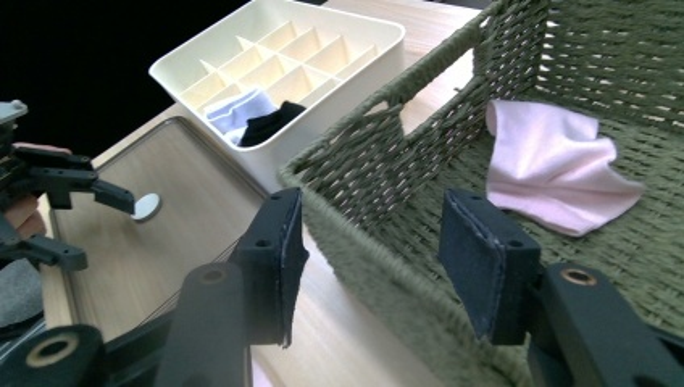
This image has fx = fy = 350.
How far apart, point to point, are the basket at (428, 176) and the surface at (413, 165)? Roughly is fine. Don't use digits.
three centimetres

Estimate the camera's range to the basket at (428, 176). Roughly is fine. Don't use digits.
twenty-nine centimetres

Please tell me whether the surface at (447, 124) or the surface at (349, 253) is farther from the camera.
the surface at (447, 124)

In this picture, how far from the camera is the surface at (92, 223)? Roughly is fine. Don't use digits.
forty centimetres

